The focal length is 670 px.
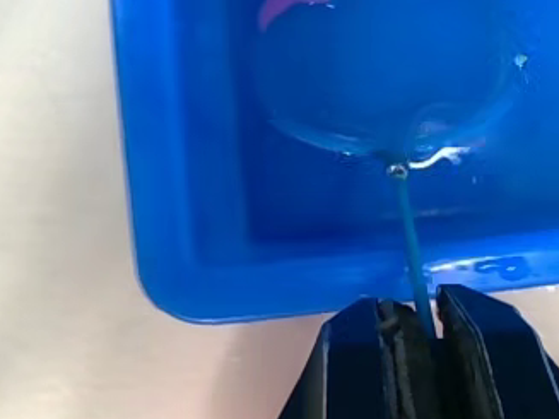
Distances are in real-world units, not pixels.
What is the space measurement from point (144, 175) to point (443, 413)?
0.067m

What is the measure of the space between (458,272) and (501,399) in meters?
0.049

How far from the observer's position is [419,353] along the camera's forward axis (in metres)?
0.072

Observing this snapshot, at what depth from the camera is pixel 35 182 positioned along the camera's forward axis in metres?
0.207

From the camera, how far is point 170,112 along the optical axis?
11.5 centimetres

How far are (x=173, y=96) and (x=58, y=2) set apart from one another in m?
0.111

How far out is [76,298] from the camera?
0.204 metres

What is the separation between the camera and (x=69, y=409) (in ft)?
0.665

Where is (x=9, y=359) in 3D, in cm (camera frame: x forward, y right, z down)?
(20.5, -7.8, 4.4)

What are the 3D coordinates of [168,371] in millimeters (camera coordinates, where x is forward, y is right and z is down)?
(201, -32, 48)

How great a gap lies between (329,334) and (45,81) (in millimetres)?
160

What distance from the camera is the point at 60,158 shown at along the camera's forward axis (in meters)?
0.206

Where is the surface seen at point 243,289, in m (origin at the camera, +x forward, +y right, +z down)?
(0.113, -0.006, 0.013)

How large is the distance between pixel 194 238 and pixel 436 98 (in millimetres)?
87

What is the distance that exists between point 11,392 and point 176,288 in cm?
11.7

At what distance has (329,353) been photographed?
71 mm

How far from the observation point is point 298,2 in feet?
0.589

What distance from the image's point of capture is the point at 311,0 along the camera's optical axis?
17.9 centimetres
